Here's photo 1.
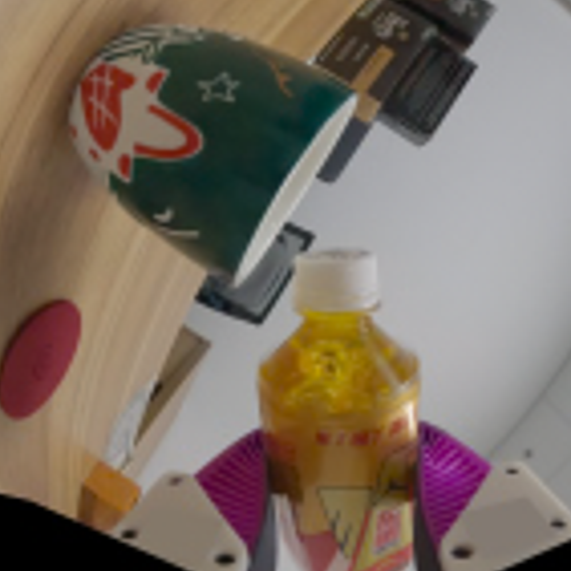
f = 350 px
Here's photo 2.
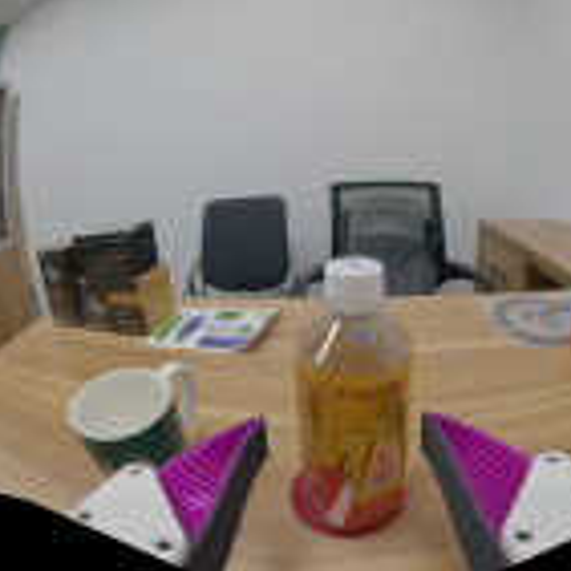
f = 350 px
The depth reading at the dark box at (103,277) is 0.5 m.
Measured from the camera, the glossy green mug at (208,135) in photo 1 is 0.1 m away.
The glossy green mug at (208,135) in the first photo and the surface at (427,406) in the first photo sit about 1.9 m from each other.
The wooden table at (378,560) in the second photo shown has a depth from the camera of 0.2 m.
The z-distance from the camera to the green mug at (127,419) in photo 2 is 0.3 m.
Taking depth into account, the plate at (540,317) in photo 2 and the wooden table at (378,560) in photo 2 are 0.5 m apart.
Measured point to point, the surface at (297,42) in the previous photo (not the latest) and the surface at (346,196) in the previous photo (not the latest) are 1.3 m apart.
